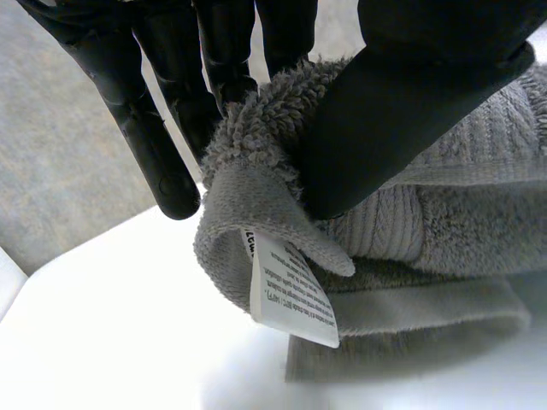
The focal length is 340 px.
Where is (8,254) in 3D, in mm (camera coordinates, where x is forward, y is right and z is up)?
(638, -510, -91)

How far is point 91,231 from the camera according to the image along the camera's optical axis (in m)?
0.682

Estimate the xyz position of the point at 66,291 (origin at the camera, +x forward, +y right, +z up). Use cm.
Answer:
(51.0, -31.9, -12.9)

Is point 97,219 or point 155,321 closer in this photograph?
point 155,321

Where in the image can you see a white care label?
(291,290)

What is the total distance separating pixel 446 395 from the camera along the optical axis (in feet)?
0.561

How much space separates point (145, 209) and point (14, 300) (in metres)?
0.270

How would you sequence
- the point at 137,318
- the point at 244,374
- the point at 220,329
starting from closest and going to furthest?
the point at 244,374 < the point at 220,329 < the point at 137,318

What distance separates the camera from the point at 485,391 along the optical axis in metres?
0.166

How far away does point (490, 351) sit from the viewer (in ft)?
0.593

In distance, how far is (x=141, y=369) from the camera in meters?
0.293

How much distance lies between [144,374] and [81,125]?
51.5 cm

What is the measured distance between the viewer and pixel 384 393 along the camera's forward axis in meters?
0.184

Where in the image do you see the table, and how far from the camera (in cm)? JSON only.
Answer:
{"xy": [111, 325], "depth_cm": 37.8}

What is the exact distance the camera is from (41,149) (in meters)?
0.611

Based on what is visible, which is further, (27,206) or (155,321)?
(27,206)

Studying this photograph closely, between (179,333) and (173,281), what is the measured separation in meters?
0.101

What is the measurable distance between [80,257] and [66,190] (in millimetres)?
137

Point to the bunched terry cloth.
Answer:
(461, 222)

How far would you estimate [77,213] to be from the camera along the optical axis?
664 millimetres
